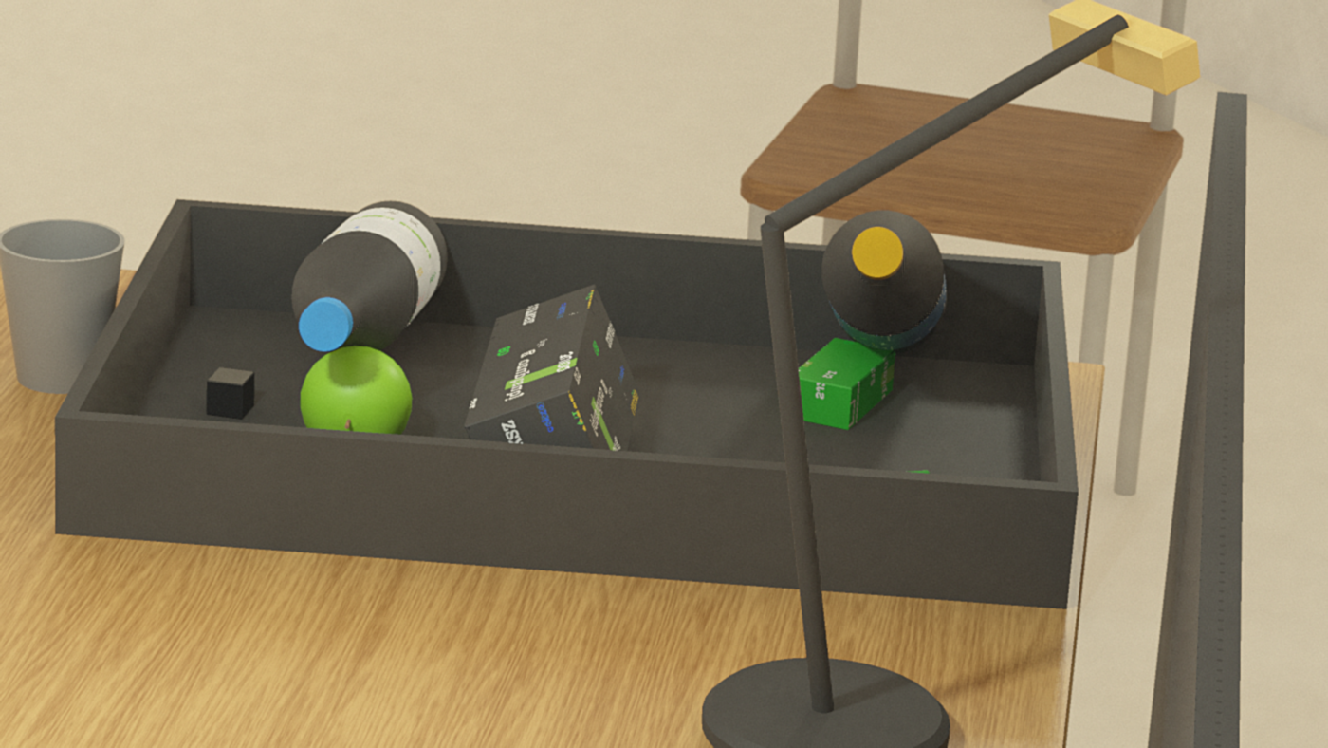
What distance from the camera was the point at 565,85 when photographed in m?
6.23

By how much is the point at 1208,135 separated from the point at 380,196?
133.0 centimetres

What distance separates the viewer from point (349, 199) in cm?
567.5

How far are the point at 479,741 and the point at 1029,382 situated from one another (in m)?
0.66

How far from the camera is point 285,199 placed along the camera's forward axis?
5661mm

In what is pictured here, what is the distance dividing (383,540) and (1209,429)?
0.53 metres

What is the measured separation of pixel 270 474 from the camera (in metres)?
2.35

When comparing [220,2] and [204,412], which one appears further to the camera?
[220,2]

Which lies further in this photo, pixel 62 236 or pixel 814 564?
pixel 62 236

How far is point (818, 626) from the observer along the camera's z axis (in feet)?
7.02

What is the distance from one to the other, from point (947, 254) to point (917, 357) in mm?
74

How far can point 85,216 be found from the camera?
18.208 ft

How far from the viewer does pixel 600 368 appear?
97.13 inches

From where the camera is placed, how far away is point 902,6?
6748 mm

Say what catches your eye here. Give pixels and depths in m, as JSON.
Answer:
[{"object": "cube", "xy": [230, 393], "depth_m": 2.545}, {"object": "box", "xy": [844, 383], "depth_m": 2.584}]

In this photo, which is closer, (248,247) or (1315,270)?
(248,247)

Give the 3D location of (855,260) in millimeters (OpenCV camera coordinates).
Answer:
(114, -67, 2384)

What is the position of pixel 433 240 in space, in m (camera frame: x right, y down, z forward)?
(-0.153, -0.088, 2.659)
